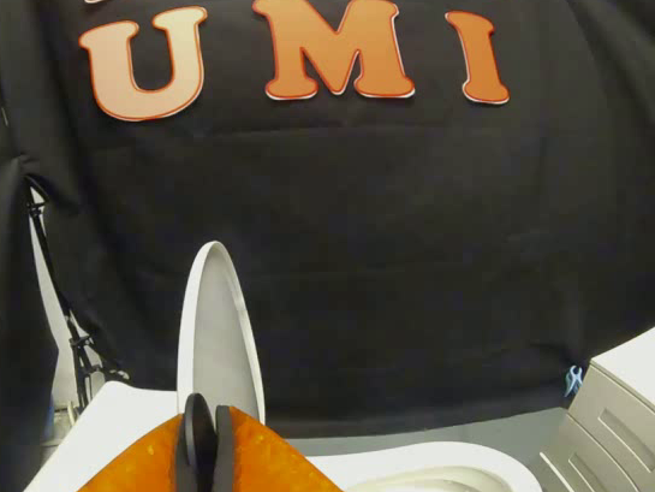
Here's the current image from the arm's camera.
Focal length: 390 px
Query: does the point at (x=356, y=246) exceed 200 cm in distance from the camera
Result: no
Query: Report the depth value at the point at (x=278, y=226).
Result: 106.0 cm.
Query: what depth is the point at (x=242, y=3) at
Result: Roughly 84.9 cm.
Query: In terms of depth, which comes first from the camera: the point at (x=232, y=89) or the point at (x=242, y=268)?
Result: The point at (x=232, y=89) is nearer.
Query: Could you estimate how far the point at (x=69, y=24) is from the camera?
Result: Close to 77.0 cm.
